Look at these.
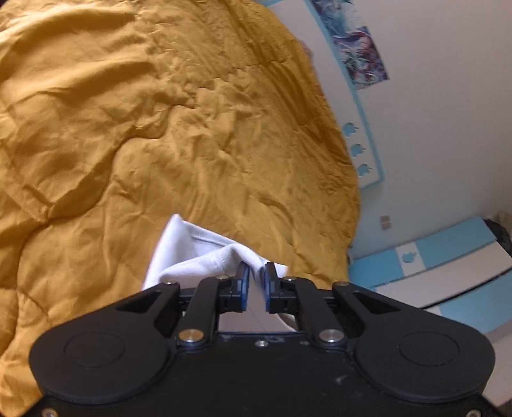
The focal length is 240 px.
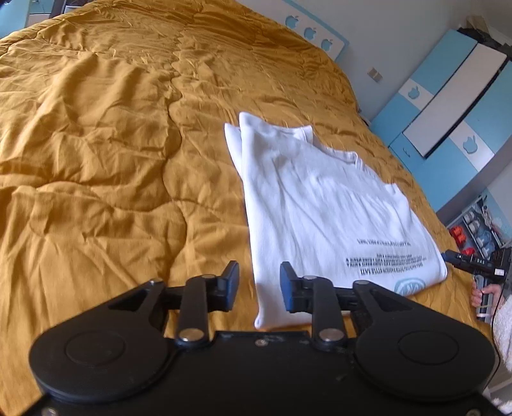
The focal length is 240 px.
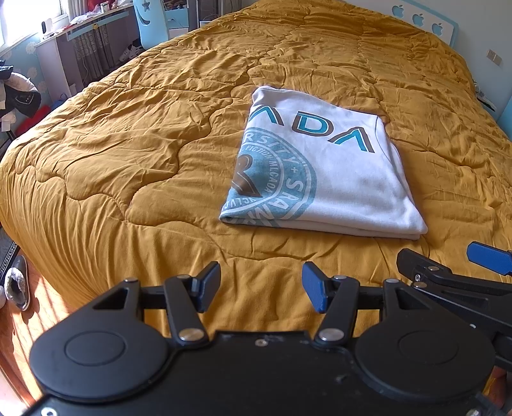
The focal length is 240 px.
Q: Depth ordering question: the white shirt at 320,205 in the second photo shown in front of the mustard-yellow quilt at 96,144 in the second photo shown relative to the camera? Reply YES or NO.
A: NO
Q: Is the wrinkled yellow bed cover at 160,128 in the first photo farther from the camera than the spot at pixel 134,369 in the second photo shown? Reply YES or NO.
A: YES
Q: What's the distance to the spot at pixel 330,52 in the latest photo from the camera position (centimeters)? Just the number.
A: 77.8
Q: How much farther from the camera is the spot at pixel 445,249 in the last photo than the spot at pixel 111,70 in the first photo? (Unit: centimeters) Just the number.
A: 6.7
